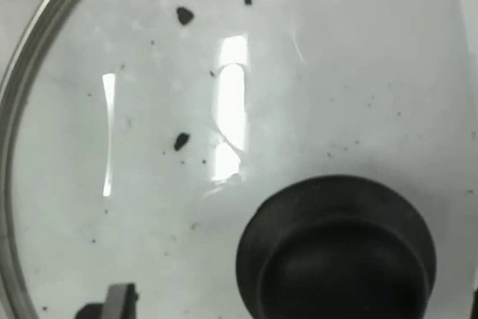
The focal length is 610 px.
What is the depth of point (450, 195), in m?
0.219
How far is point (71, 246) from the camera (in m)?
0.246
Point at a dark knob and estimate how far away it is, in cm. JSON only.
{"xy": [337, 250], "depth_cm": 18.3}
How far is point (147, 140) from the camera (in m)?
0.226
